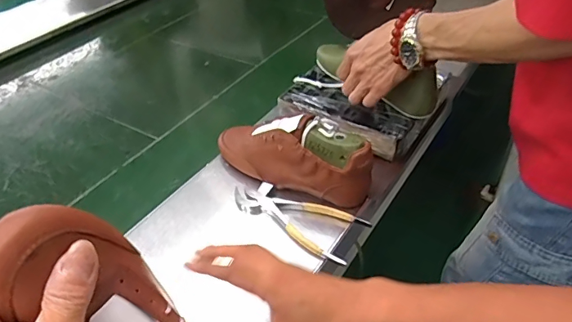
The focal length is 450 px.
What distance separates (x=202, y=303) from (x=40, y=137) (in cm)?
49.7

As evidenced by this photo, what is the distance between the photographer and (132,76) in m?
1.001

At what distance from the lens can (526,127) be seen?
1.909 ft

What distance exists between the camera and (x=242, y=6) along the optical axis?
1663 millimetres

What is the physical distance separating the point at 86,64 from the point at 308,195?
68.8cm

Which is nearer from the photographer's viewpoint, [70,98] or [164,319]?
[164,319]

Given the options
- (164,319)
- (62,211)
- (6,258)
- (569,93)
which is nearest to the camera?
(6,258)

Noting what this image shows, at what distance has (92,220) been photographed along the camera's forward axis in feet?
0.974

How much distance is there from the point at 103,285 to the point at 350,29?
665 mm

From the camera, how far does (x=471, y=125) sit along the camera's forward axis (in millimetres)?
1555

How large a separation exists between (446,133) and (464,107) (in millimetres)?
139

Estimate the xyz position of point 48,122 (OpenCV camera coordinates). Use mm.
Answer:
(-467, -75, 894)

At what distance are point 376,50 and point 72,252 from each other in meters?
0.481

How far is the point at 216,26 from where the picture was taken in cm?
176.0

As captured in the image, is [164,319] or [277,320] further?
[277,320]

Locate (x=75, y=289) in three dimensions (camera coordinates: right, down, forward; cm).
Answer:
(-11.9, 7.3, 25.7)

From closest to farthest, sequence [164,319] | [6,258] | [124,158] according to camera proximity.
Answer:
[6,258], [164,319], [124,158]

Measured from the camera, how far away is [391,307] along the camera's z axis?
386 mm

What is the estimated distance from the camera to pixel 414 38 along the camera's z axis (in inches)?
22.59

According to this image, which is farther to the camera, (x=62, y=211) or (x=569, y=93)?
(x=569, y=93)

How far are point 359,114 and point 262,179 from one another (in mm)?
183

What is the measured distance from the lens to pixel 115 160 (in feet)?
2.604

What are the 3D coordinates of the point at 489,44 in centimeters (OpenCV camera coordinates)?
(21.3, -12.1, 47.4)
